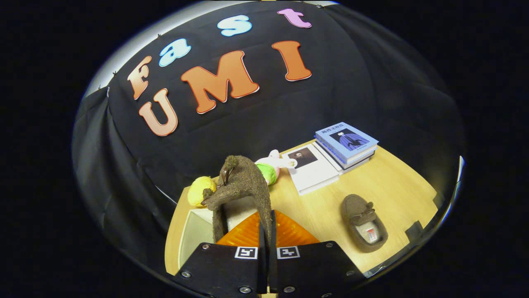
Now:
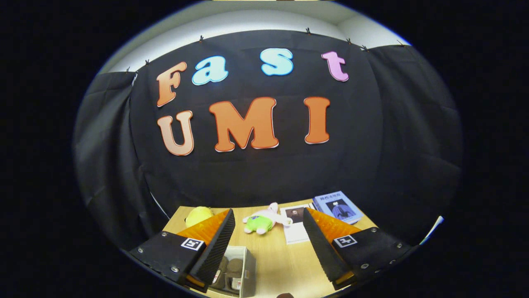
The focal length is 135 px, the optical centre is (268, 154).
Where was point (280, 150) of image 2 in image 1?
[263, 93]
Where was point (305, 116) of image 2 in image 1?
[278, 57]
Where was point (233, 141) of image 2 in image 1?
[213, 98]
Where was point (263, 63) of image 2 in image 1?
[221, 29]
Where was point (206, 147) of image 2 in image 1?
[189, 114]
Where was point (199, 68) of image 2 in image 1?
[163, 54]
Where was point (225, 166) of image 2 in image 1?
[213, 127]
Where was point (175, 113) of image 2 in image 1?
[152, 97]
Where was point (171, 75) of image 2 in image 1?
[139, 70]
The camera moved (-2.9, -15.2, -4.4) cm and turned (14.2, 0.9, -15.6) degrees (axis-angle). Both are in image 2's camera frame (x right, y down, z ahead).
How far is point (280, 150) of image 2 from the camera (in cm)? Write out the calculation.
Match in image 1: (263, 93)
Lens distortion: too large to triangulate
Depth ≈ 74.3 cm
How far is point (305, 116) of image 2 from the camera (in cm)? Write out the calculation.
Match in image 1: (278, 57)
Lens distortion: too large to triangulate
Depth ≈ 69.3 cm
